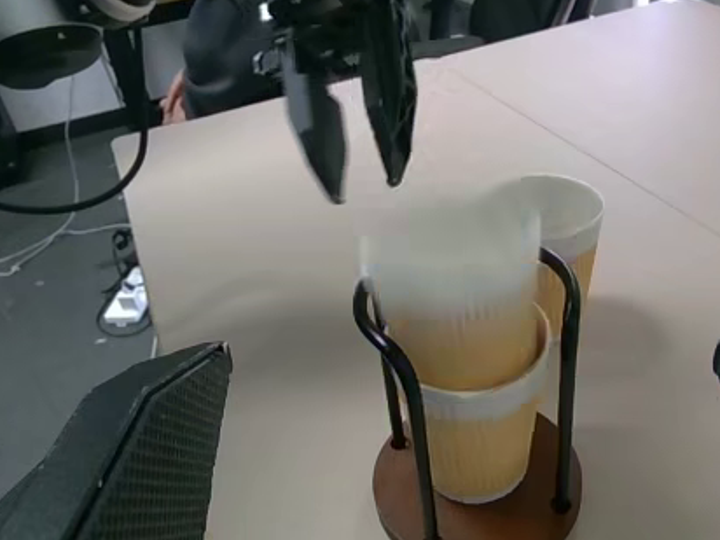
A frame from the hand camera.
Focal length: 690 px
Prompt: Next: the surface at (144, 257) or the surface at (205, 374), which is closer to the camera?
Response: the surface at (205, 374)

Prompt: Next: the surface at (451, 366) or the surface at (98, 488), which is closer to the camera?
Response: the surface at (98, 488)

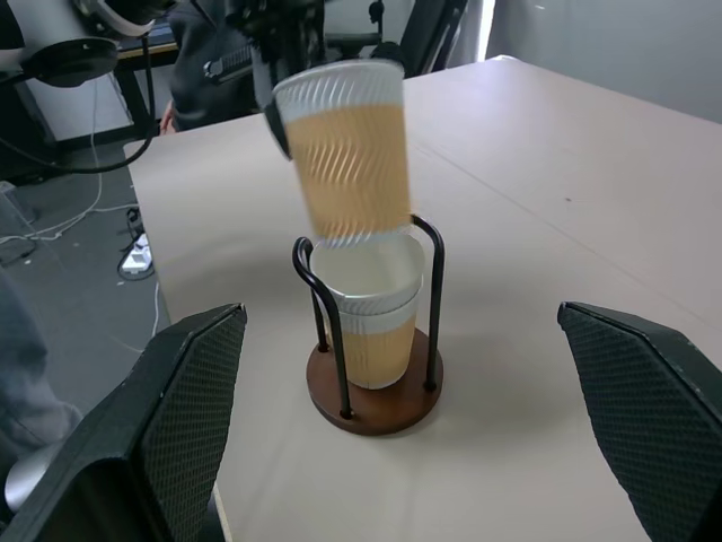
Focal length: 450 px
Prompt: Next: the surface at (461, 370) or the cup already seated at (372, 322), which is closer to the camera?
Response: the cup already seated at (372, 322)

Prompt: Next: the surface at (370, 297) or the surface at (238, 332), which is closer to the camera?
Response: the surface at (238, 332)

